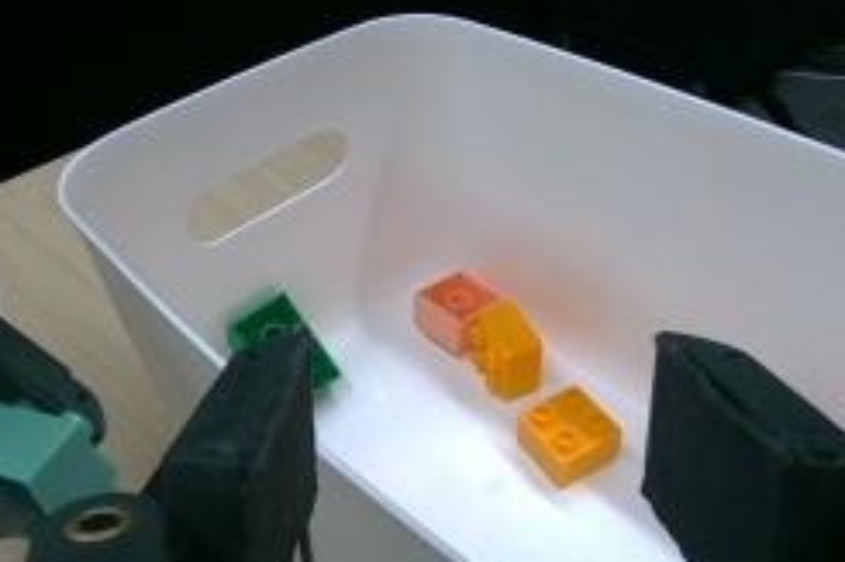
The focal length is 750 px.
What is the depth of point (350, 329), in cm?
37.9
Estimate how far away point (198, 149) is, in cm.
28.1
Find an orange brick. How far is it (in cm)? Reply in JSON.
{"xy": [570, 436], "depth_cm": 31.1}
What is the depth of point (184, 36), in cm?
102.0
